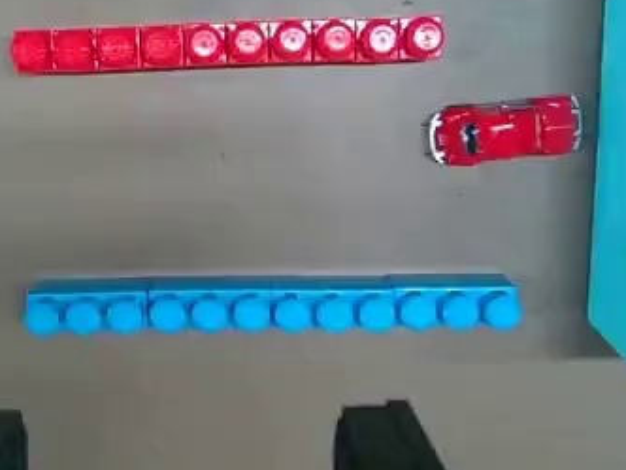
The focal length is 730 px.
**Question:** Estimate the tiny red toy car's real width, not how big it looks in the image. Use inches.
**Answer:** roughly 1.7 inches

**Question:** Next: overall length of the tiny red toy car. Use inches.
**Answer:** roughly 4.3 inches

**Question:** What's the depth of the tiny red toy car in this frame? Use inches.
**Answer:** roughly 21.2 inches

